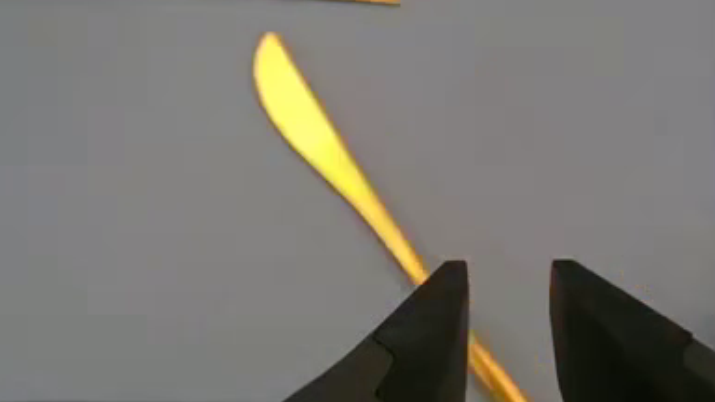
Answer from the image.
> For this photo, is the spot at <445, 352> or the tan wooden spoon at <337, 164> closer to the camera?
the spot at <445, 352>
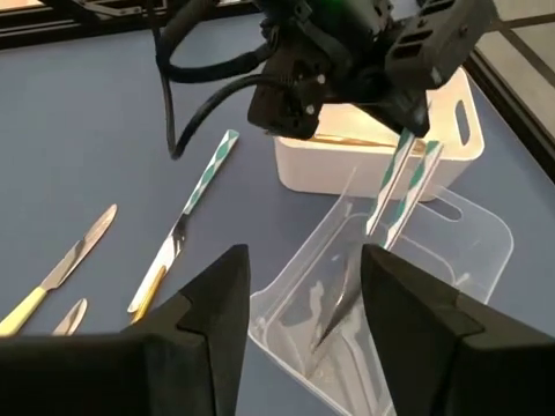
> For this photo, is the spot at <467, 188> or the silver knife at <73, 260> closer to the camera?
the silver knife at <73, 260>
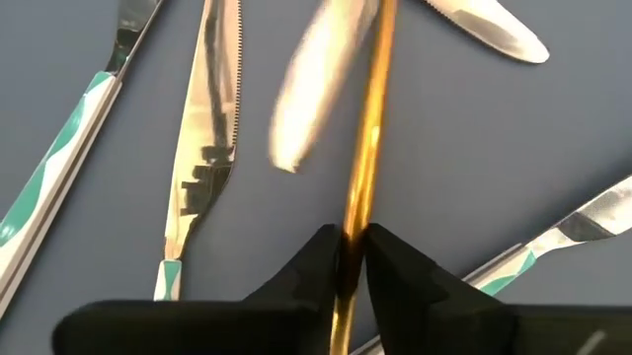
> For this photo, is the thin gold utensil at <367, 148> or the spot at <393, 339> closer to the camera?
the spot at <393, 339>
